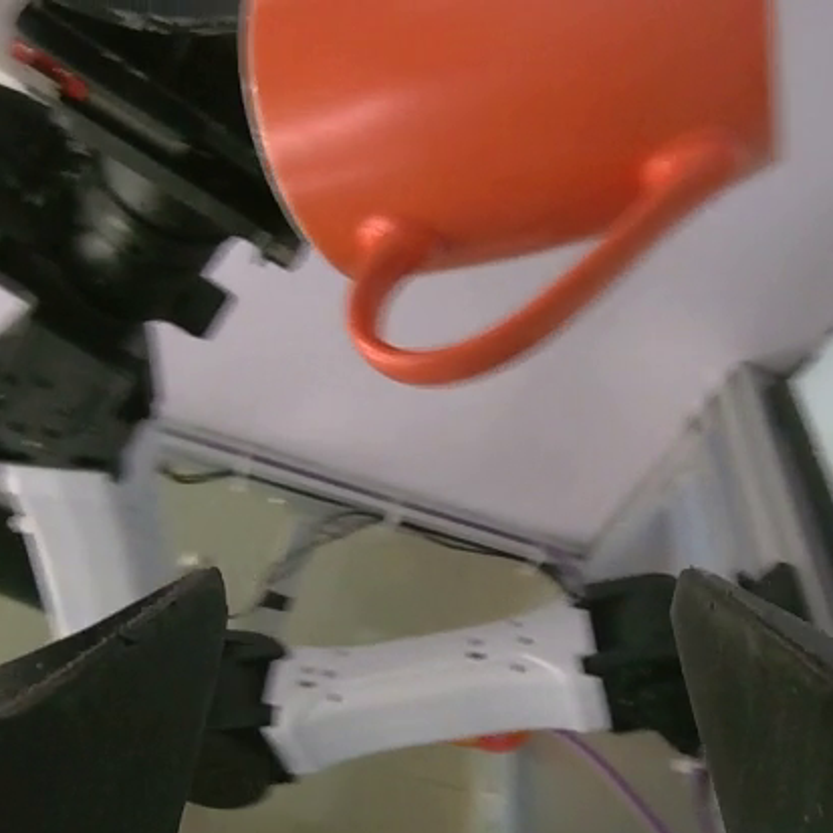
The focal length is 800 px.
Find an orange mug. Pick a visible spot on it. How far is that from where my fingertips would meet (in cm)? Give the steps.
Where the fingertips would meet: pixel (444, 562), depth ≈ 14.9 cm
Orange mug: pixel (436, 132), depth ≈ 15.8 cm
Forward = object depth - fingertip depth = 15.8 - 14.9 = 0.9 cm
Right of the fingertips ≈ -0.1 cm
Down from the fingertips ≈ -8.5 cm
Straight-line distance = √(forward² + right² + down²) = √(0.9² + (-0.1)² + (-8.5)²) = 8.5 cm
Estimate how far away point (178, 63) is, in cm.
22.0
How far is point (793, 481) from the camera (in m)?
0.581
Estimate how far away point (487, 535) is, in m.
0.830
